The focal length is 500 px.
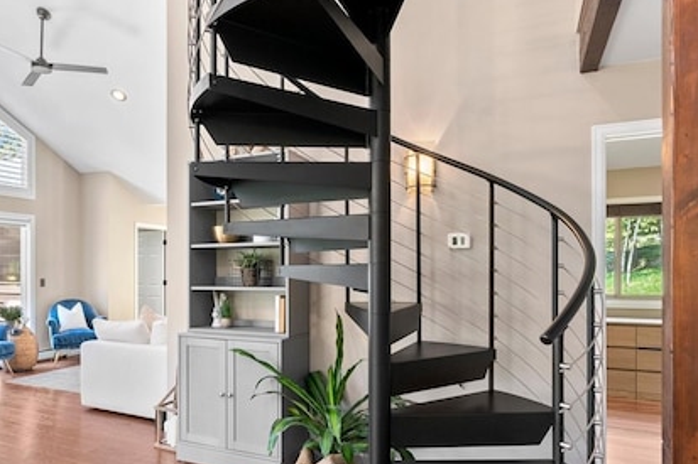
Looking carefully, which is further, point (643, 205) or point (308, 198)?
point (643, 205)

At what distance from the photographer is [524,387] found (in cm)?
299

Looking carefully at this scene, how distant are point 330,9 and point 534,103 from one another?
172 centimetres

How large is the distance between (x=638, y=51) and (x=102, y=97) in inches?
216

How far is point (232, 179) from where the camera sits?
227 centimetres

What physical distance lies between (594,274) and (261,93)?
4.51 ft

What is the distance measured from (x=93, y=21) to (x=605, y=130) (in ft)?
15.5

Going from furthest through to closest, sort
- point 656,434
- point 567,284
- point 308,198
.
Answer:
1. point 656,434
2. point 567,284
3. point 308,198

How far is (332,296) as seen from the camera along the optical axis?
135 inches

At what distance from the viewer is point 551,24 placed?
3102 mm

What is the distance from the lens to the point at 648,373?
5.07 meters

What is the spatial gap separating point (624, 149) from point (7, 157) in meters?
7.32

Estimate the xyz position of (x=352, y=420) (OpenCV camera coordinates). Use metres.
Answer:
(0.01, 1.14, 2.96)

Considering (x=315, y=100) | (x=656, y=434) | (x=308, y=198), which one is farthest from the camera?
(x=656, y=434)

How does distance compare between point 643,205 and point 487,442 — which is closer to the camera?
point 487,442

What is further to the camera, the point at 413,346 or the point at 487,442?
the point at 413,346

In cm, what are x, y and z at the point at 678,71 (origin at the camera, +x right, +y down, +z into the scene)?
(86, -42, 150)

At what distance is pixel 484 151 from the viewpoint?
3166 mm

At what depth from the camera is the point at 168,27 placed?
390cm

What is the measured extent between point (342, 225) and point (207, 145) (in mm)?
1880

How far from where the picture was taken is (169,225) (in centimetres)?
371

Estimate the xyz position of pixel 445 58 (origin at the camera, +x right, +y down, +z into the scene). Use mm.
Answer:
(566, -1055, 3286)

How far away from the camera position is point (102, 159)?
720 centimetres
